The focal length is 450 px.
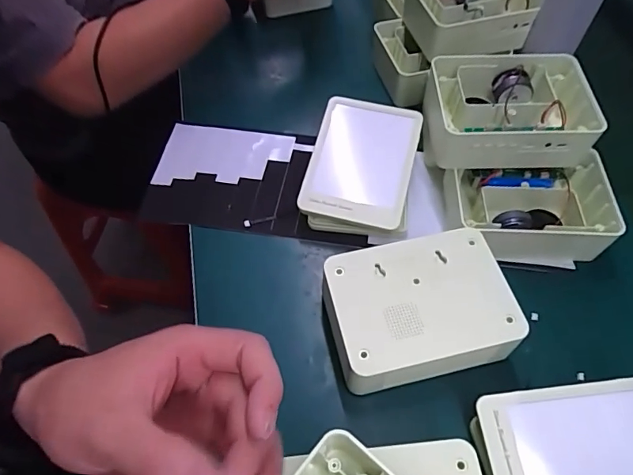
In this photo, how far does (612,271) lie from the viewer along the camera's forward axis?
0.436m

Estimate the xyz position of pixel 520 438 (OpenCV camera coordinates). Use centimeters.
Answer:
(14.4, 14.2, 31.8)

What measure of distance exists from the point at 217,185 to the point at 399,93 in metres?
0.243

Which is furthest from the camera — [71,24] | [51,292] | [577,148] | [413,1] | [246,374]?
[413,1]

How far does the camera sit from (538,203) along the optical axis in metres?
0.443

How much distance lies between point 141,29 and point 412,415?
48.0cm

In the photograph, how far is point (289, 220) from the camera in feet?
1.484

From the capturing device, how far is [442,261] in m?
0.372

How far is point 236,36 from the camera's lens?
62.8 cm

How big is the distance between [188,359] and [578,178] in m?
0.422

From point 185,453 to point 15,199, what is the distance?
86.4 centimetres

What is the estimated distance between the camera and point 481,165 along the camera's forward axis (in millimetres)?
422

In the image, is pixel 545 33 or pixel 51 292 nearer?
pixel 51 292

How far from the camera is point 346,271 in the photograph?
0.367 meters

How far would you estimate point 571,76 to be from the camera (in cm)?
43.7

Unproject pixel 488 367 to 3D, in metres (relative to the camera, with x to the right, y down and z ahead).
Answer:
(0.143, 0.108, 0.374)

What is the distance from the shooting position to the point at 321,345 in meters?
0.393

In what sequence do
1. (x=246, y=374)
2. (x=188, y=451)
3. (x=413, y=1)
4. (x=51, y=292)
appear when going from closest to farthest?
(x=188, y=451) < (x=246, y=374) < (x=51, y=292) < (x=413, y=1)

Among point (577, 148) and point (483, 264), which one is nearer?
point (483, 264)

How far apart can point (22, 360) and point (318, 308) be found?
0.758 feet

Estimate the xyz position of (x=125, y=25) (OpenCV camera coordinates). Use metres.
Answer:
(-0.210, -0.232, 0.495)

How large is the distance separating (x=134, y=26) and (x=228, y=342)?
425 mm
